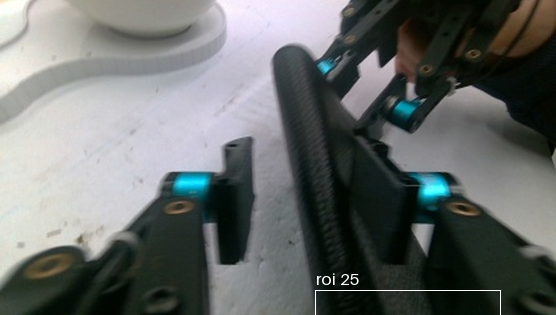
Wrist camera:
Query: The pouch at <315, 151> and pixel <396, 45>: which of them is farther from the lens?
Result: pixel <396, 45>
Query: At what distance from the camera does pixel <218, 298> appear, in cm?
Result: 13.2
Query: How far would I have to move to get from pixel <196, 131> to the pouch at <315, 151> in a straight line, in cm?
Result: 12.1
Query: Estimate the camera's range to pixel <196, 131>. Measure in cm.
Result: 19.9
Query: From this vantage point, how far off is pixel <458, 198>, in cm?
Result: 7.4
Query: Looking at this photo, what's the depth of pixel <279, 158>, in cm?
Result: 19.6
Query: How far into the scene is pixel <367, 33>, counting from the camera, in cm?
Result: 17.3
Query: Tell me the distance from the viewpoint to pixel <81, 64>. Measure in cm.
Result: 21.0
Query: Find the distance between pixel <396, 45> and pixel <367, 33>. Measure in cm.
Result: 3.7
